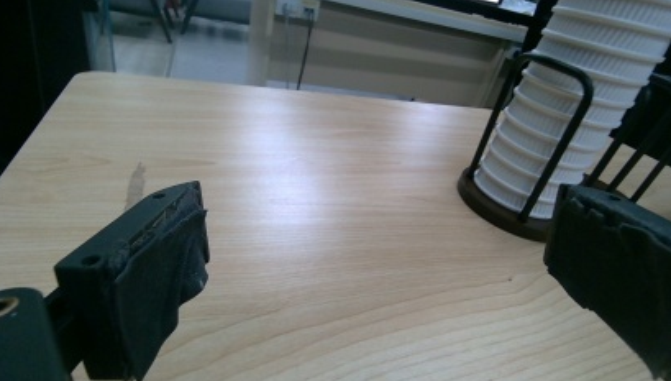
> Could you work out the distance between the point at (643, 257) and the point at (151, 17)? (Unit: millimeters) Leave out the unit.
3338
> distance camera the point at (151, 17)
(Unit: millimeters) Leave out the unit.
2741
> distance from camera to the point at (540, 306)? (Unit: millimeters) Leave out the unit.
222
